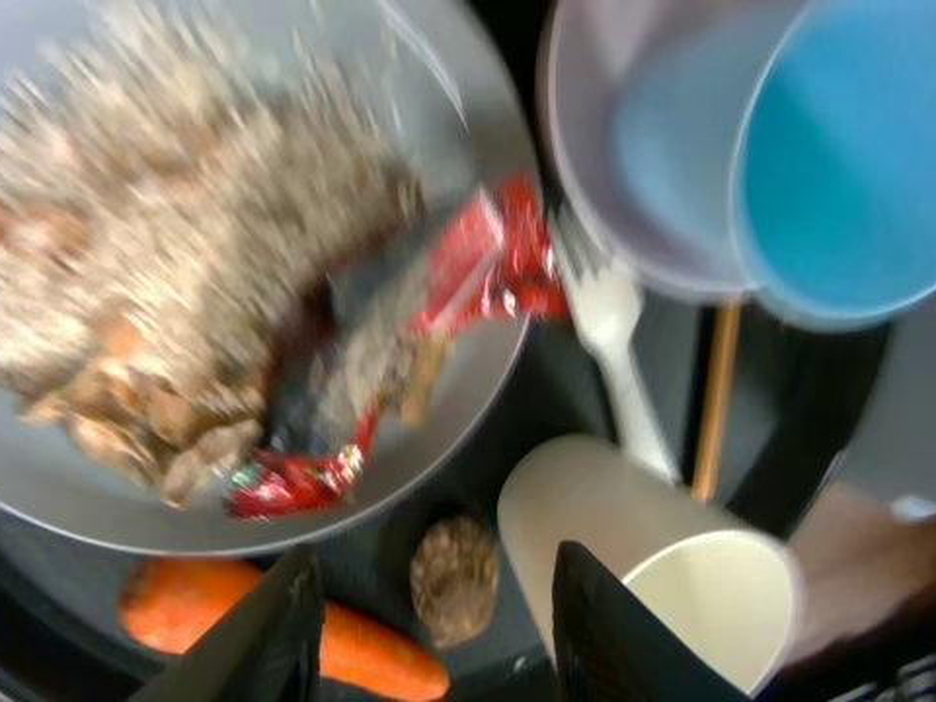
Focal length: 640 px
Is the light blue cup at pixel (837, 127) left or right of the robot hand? Relative to the end effector, the light blue cup at pixel (837, 127) falls on the right.
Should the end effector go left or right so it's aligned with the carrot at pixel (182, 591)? Compared with the jaws, the carrot at pixel (182, 591) is off to the left.
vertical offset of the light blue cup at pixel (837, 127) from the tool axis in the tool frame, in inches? For the arm to point straight at the light blue cup at pixel (837, 127), its up/down shift in the gripper's frame is 2.0 inches up.
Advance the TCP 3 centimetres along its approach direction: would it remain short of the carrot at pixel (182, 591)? yep
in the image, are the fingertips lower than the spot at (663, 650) Nope.
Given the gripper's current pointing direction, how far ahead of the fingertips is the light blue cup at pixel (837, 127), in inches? The forward distance from the fingertips along the tool axis to the light blue cup at pixel (837, 127) is 4.3 inches.
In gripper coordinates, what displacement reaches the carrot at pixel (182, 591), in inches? The fingertips will meet the carrot at pixel (182, 591) after a gripper-frame move of 3.1 inches left, 3.0 inches down and 2.7 inches forward.
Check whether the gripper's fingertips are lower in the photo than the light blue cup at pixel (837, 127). Yep.
